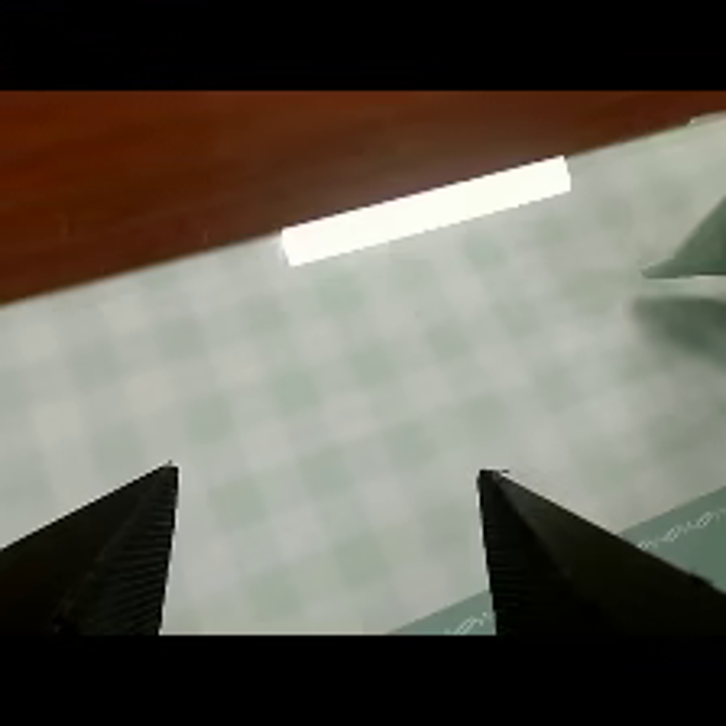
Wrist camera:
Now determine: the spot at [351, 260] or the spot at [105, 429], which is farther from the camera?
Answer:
the spot at [351, 260]
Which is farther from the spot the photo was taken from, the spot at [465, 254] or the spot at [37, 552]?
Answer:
the spot at [465, 254]
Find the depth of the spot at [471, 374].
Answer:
0.701 meters
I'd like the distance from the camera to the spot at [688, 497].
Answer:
0.684 meters
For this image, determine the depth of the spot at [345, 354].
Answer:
0.691 meters
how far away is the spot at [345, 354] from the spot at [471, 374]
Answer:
0.115 meters
